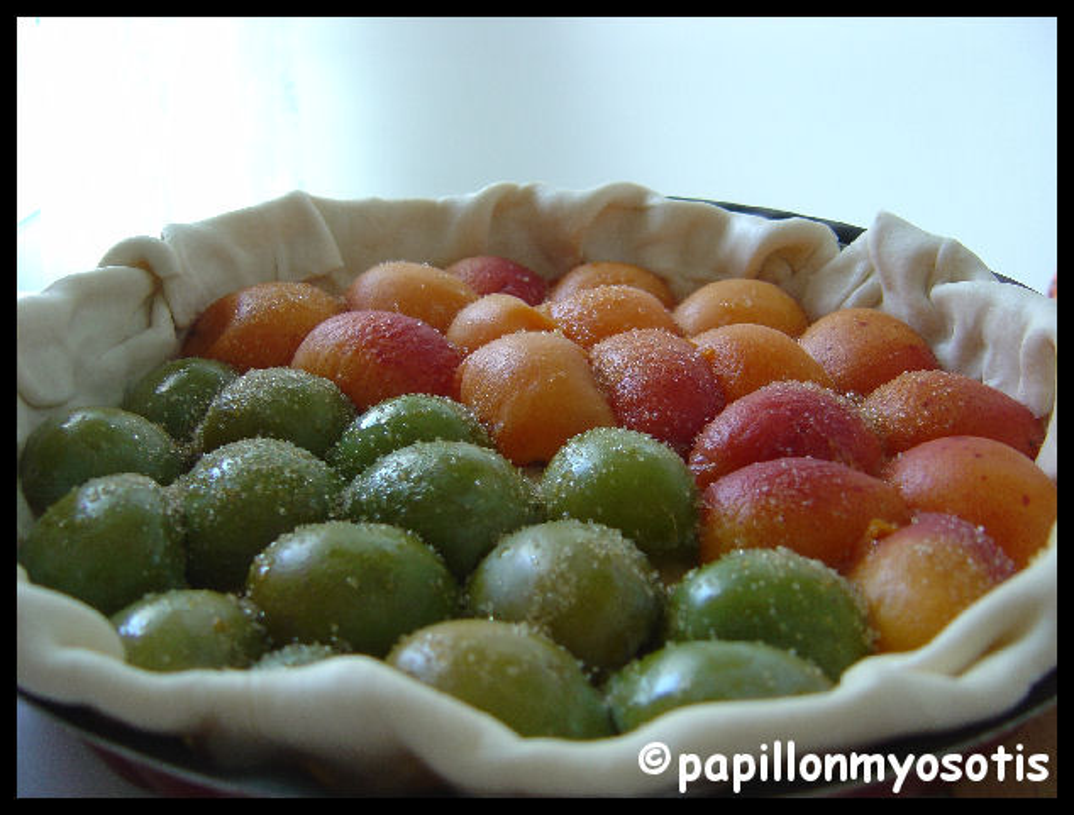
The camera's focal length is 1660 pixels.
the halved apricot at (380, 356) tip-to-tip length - 4.0 cm.
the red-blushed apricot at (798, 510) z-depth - 35.5 cm.
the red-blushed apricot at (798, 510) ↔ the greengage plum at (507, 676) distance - 8.2 cm.
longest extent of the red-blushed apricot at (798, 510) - 4.4 cm.
